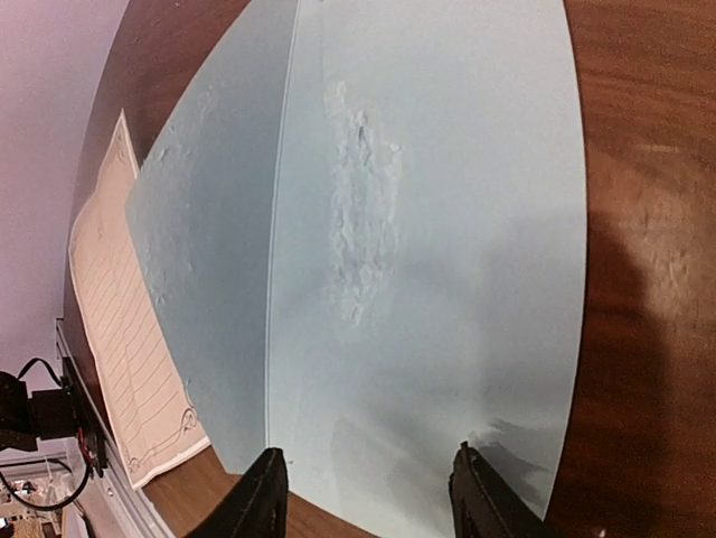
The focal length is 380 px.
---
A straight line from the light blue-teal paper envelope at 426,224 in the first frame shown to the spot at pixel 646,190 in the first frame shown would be 0.060 m long.
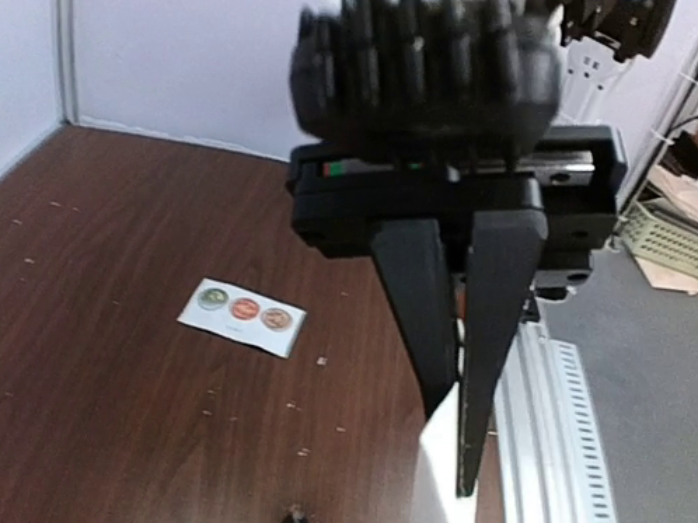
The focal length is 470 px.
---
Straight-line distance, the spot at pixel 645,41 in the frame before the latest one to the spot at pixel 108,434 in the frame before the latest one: 0.467 m.
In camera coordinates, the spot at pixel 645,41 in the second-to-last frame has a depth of 0.067 m.
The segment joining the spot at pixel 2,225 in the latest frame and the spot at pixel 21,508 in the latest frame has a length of 0.381 m.
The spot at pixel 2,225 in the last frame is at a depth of 0.498 m.
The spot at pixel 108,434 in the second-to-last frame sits 0.301 m from the camera.
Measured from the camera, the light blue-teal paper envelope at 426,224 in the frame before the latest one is 0.105 m away.
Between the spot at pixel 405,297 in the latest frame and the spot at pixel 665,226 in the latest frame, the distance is 0.792 m.
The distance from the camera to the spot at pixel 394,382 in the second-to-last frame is 0.109 m.
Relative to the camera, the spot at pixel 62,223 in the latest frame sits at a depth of 0.523 m.
